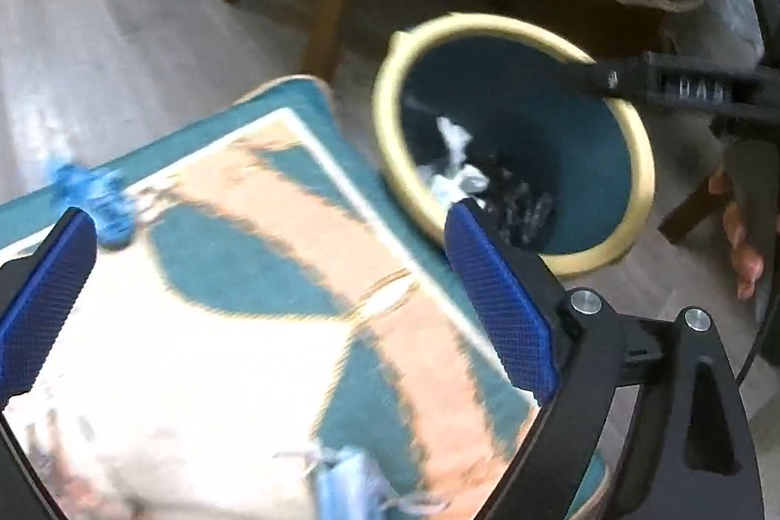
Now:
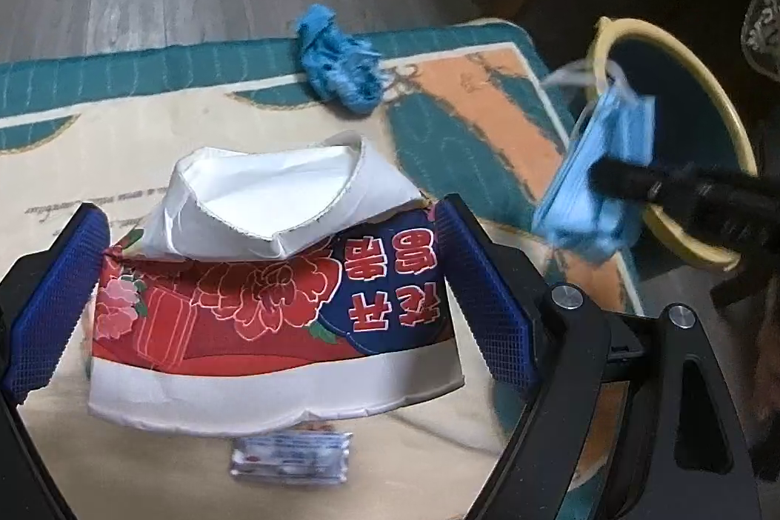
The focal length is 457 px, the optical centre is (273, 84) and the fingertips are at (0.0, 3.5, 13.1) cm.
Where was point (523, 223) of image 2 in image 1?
[311, 307]
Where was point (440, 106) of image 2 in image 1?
[202, 211]
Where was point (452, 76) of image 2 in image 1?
[213, 175]
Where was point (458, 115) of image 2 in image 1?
[223, 214]
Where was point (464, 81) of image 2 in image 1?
[228, 174]
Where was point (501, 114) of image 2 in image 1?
[273, 197]
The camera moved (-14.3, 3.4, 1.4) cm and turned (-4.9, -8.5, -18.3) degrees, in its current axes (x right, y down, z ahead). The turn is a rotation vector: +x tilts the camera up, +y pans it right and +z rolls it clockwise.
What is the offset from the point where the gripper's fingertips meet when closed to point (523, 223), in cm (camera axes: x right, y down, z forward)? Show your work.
In image 1: (311, 307)
Lens distortion: too large to triangulate
Estimated depth ≈ 25.7 cm
Right of the camera ≈ 16.4 cm
Down from the camera ≈ 9.1 cm
Offset = (right, down, depth) - fingertips = (16.4, 9.1, 25.7) - (0.0, 3.5, 13.1) = (16.4, 5.6, 12.6) cm
Would closing now pinch that exact spot? no
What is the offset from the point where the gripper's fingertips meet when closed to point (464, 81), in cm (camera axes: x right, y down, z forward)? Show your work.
In image 1: (228, 174)
Lens distortion: too large to triangulate
Estimated depth ≈ 32.1 cm
Right of the camera ≈ 14.3 cm
Down from the camera ≈ -0.3 cm
Offset = (right, down, depth) - fingertips = (14.3, -0.3, 32.1) - (0.0, 3.5, 13.1) = (14.3, -3.8, 19.0) cm
Would closing now pinch that exact spot? no
